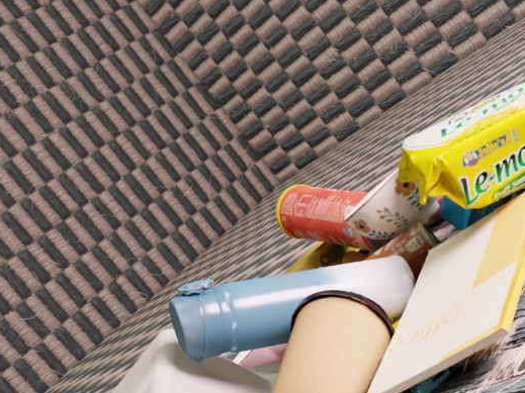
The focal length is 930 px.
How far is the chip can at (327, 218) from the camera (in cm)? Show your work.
Opposite edges: (276, 219), (388, 238)
Actual size parallel to the image plane ≈ 14.0 cm
Size in pixels = √((388 - 276)² + (238 - 219)²) = 114 px
Distance from the camera = focal length × actual size / size in pixels = 930 × 14.0 / 114 = 114.2 cm
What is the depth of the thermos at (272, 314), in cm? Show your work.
Opposite edges: (173, 328), (414, 277)
Actual size parallel to the image plane ≈ 22.2 cm
Size in pixels = √((414 - 173)² + (328 - 277)²) = 246 px
Distance from the camera = focal length × actual size / size in pixels = 930 × 22.2 / 246 = 83.9 cm
